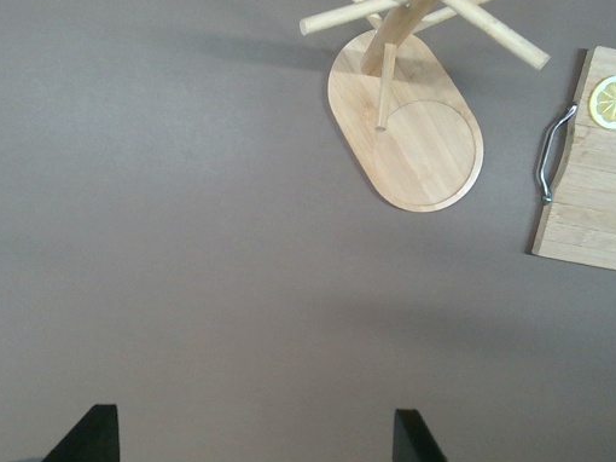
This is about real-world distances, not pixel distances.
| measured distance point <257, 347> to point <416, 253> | 9.1 inches |
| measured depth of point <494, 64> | 22.0 inches |
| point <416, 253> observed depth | 22.9 inches |
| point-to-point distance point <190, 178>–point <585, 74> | 18.5 inches |
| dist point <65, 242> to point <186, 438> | 11.8 inches |
